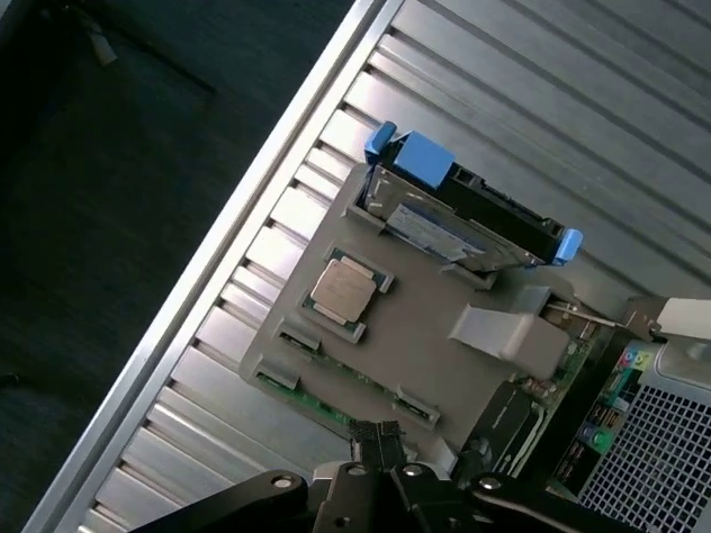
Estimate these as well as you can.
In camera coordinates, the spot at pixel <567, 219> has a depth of 38.9 centimeters.
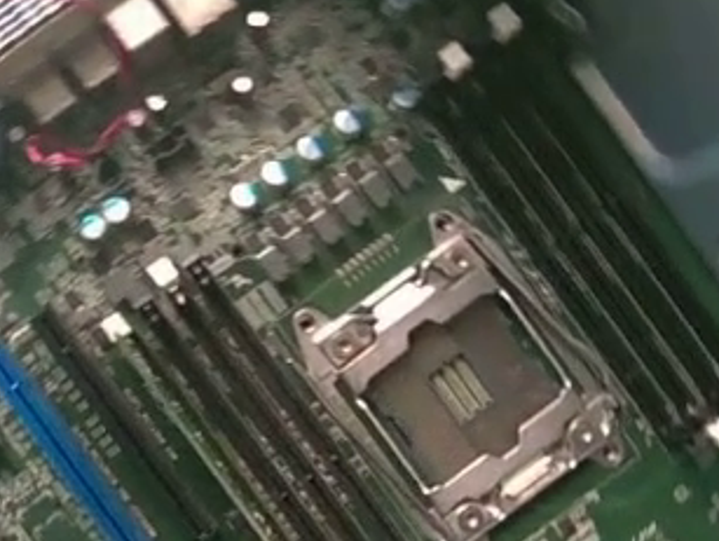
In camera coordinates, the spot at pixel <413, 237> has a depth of 31.1 centimeters.
